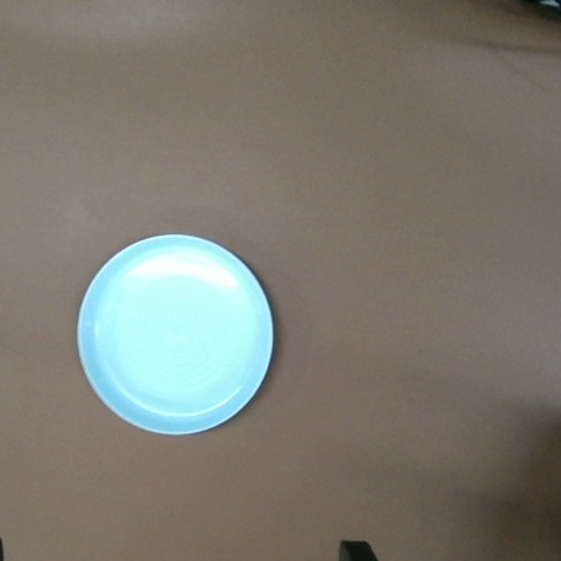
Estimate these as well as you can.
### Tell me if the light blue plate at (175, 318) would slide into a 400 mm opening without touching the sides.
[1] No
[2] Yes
2

